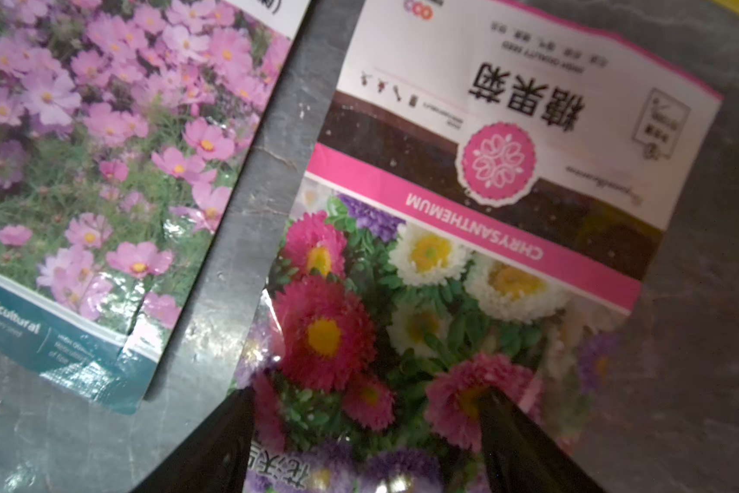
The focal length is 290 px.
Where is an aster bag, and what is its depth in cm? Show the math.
Pixel: (512, 134)
Endpoints: (291, 217), (614, 332)
Size in the image = sqrt((614 - 291)**2 + (332 - 217)**2) = 343 px
Actual size ~ 10.9 cm
Depth = focal length * actual size / size in the image = 290 * 10.9 / 343 = 9.2 cm
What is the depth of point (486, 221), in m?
0.09
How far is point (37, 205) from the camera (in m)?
0.09
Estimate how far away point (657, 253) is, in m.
0.09
